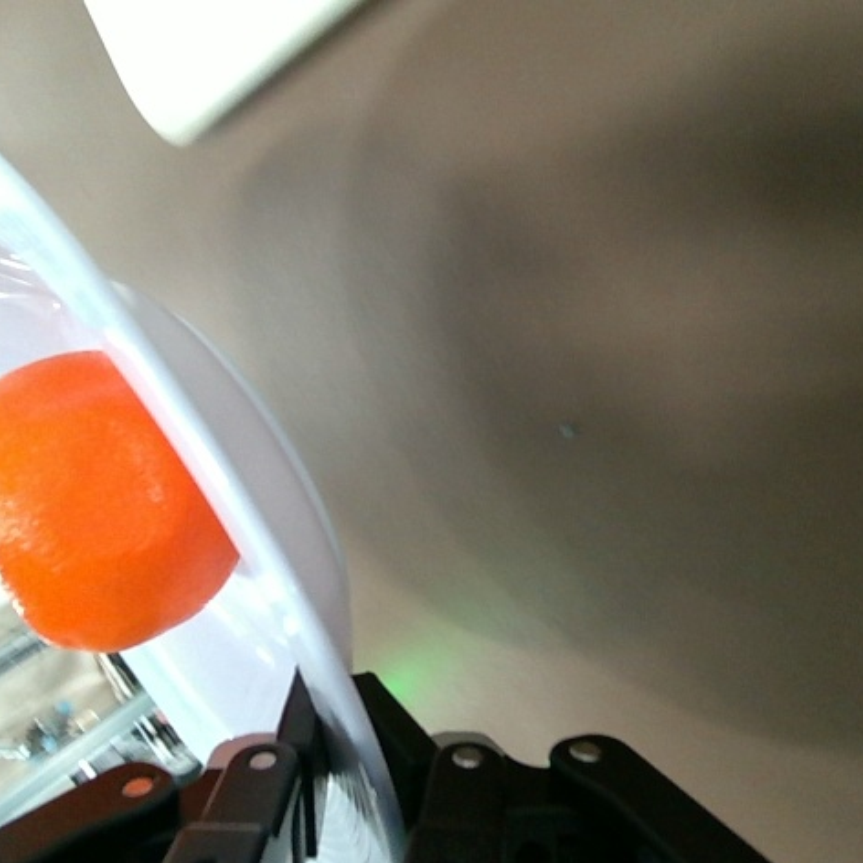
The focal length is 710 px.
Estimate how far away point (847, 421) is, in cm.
15.2
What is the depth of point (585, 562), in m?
0.239
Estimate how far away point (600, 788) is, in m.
0.101
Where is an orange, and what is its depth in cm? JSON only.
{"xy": [83, 507], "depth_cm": 13.8}
